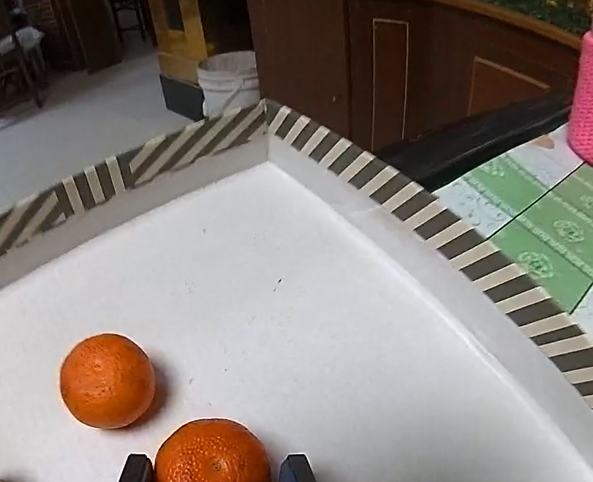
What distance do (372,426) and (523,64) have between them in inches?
47.81

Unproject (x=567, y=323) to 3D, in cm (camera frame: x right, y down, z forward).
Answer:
(9.3, 2.1, 13.2)

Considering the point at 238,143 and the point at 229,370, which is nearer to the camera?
the point at 229,370

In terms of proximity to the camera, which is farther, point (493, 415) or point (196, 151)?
point (196, 151)

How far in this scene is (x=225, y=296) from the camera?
17.4 centimetres

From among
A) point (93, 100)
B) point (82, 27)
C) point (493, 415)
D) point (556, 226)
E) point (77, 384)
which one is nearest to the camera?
point (77, 384)

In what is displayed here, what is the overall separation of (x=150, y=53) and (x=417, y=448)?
383.8 cm

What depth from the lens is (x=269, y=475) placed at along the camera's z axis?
4.26 inches

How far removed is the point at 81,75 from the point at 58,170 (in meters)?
1.691

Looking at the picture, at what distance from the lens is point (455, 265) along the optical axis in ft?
0.547

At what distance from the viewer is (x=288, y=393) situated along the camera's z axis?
14.5 cm

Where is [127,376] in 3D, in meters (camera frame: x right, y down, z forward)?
(-0.050, 0.040, 0.123)

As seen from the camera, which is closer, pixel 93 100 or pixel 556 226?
pixel 556 226

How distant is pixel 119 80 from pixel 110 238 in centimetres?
310.4

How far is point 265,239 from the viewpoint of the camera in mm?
199

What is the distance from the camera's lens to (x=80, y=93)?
279.0 centimetres

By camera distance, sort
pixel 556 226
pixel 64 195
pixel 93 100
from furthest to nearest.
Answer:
pixel 93 100, pixel 556 226, pixel 64 195

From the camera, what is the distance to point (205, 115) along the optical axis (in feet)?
6.219

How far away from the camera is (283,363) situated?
0.505 ft

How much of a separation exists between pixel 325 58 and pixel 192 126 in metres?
1.265

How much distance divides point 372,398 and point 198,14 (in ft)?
6.414

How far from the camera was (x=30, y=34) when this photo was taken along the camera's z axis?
248.3 centimetres

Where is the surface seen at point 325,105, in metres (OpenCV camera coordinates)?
(0.106, -0.451, 1.453)
